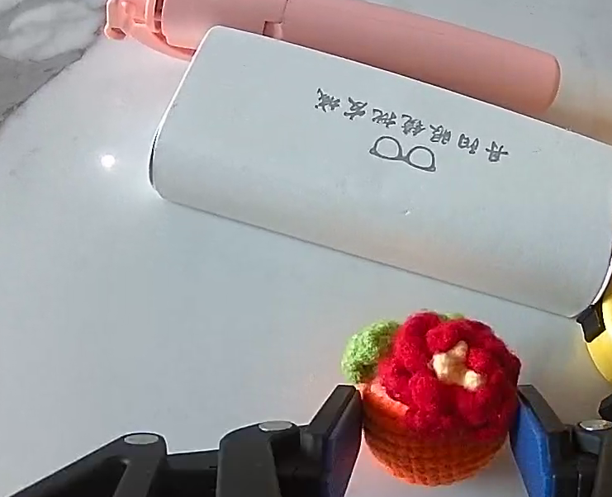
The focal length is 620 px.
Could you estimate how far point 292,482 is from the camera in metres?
0.10

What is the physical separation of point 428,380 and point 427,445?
15 millimetres

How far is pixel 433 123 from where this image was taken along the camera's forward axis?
194 millimetres

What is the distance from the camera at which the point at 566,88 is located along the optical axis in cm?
26.3

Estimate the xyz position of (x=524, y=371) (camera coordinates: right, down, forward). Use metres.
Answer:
(0.070, 0.041, 0.190)

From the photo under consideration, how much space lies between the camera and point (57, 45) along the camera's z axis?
25.1 cm

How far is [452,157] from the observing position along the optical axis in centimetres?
19.0

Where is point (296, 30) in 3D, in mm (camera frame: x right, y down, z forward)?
(-6, -78, 212)

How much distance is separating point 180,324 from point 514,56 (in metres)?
0.16

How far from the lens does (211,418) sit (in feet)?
0.58

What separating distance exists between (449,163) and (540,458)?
4.34 inches

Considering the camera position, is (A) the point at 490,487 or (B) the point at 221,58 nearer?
(A) the point at 490,487

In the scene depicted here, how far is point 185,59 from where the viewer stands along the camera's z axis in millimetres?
249

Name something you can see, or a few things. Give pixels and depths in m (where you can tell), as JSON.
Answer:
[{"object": "white glasses case", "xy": [388, 163]}, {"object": "orange pot", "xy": [438, 404], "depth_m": 0.126}, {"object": "pink selfie stick", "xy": [339, 31], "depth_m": 0.213}]

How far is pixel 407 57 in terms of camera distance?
216 mm

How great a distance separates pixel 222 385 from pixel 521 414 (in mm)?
93

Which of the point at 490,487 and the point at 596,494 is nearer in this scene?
the point at 596,494

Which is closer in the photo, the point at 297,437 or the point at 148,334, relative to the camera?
the point at 297,437
